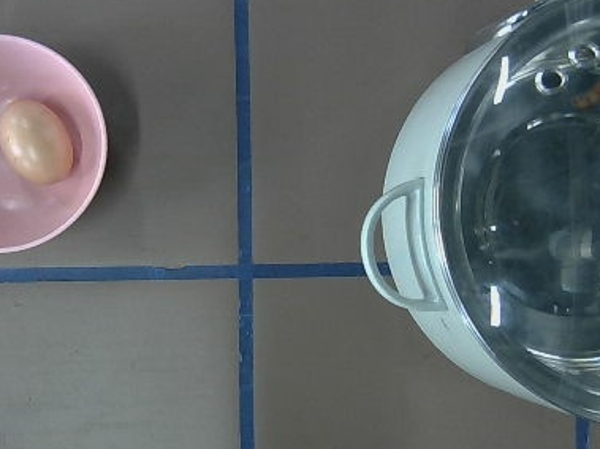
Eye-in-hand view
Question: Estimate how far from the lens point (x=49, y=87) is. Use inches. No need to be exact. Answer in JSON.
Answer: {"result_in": 19}

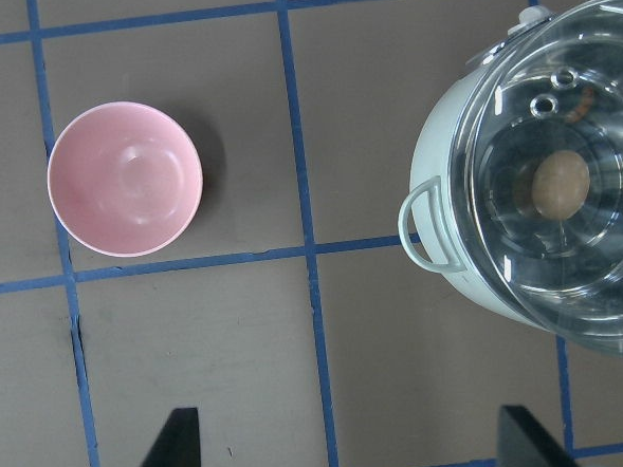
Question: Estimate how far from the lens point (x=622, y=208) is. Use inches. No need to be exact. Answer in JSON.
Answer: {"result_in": 17}

